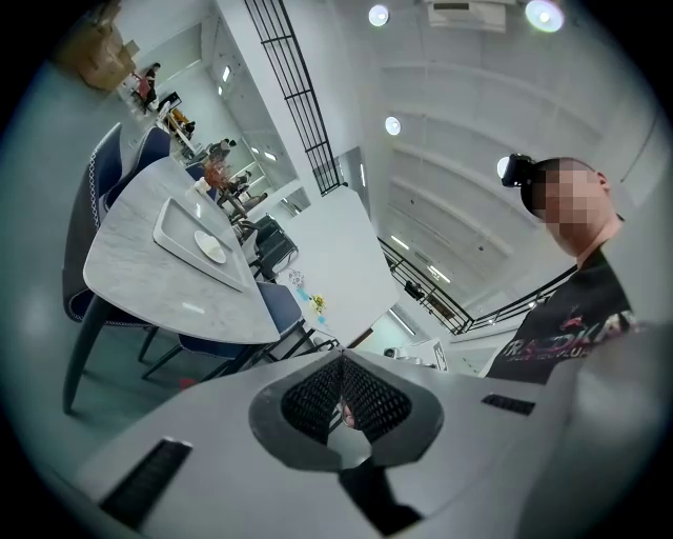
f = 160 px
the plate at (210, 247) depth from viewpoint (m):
0.50
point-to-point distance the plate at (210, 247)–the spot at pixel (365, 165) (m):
5.52
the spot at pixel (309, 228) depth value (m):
4.00
